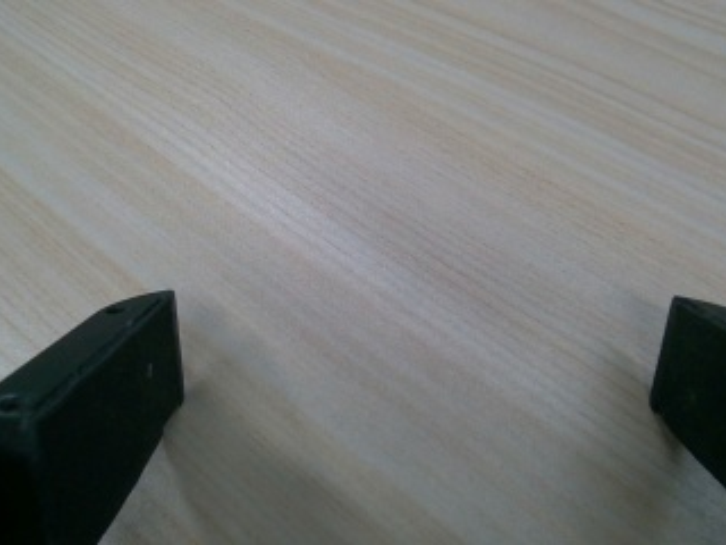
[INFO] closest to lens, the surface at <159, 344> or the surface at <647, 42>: the surface at <159, 344>
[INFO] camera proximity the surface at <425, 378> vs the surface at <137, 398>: the surface at <137, 398>
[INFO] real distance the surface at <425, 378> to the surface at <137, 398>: 2.1 inches
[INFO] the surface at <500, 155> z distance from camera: 4.9 inches
